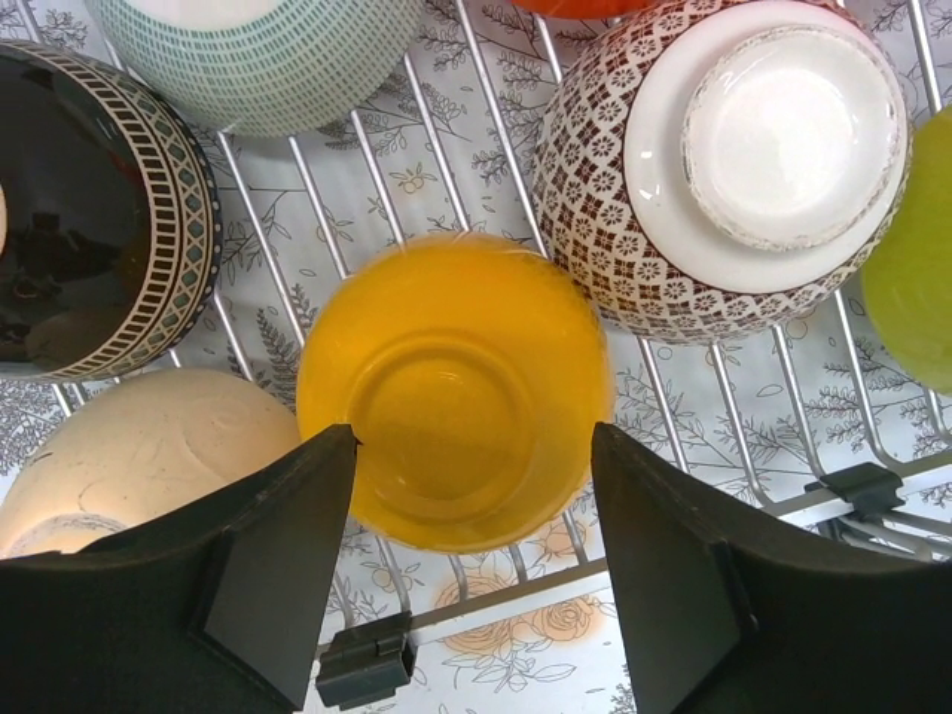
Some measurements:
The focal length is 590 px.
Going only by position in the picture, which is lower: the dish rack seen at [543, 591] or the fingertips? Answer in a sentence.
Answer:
The dish rack seen at [543, 591] is lower in the picture.
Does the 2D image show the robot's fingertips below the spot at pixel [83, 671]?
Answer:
No.
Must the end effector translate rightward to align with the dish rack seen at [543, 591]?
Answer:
Yes
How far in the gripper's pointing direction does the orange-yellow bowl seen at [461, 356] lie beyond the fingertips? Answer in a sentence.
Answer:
The orange-yellow bowl seen at [461, 356] lies ahead of the gripper tips, along the gripper axis, by 0.018 m.
